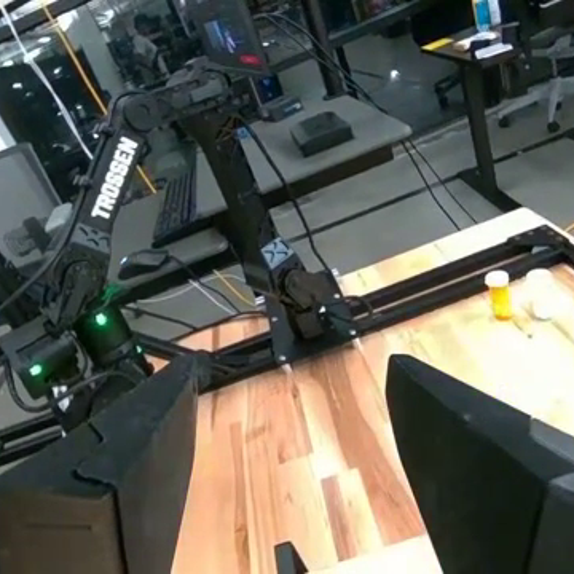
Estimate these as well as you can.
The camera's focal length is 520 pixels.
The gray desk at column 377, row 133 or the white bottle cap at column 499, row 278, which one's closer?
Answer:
Between the white bottle cap at column 499, row 278 and the gray desk at column 377, row 133, the one that comes first in depth is the white bottle cap.
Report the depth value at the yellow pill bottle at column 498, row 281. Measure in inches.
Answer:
The depth of the yellow pill bottle at column 498, row 281 is 25.7 in.
